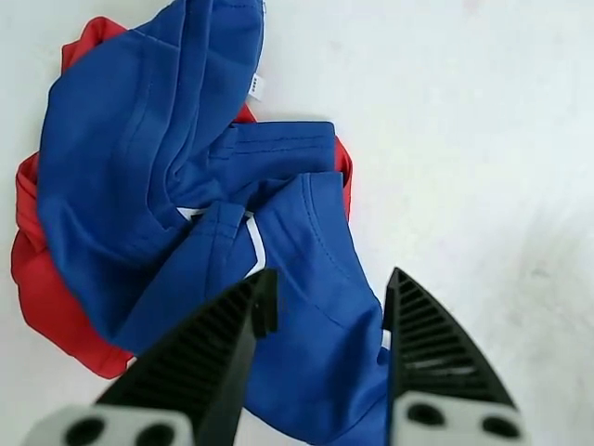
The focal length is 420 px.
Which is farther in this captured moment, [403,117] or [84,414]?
[403,117]

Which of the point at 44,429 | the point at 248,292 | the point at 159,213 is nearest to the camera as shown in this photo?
the point at 44,429

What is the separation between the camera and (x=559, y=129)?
9.12 inches

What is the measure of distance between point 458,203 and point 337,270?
0.08m

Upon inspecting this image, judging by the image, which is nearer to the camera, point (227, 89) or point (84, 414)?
point (84, 414)

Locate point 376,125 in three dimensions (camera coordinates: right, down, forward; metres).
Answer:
(0.050, -0.052, 0.240)

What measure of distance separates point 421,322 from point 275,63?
187 millimetres

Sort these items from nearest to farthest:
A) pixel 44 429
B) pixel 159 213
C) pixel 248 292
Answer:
pixel 44 429 < pixel 248 292 < pixel 159 213

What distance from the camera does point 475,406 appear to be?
7.6cm

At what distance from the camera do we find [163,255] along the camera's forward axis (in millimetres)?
202

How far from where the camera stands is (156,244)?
0.20m

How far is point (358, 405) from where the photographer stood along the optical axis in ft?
0.69

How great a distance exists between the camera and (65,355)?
265 millimetres

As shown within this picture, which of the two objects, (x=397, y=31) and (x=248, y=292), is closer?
(x=248, y=292)

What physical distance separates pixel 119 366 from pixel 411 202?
0.19 metres

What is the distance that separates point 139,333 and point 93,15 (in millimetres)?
190

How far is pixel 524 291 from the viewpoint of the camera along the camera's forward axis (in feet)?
0.78

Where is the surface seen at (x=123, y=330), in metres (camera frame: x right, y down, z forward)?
(-0.073, 0.050, 0.189)

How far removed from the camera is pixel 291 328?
0.724 ft

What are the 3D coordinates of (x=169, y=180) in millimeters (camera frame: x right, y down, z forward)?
(-53, -17, 191)

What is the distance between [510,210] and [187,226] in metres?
0.17

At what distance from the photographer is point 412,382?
0.273ft

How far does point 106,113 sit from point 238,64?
0.237ft
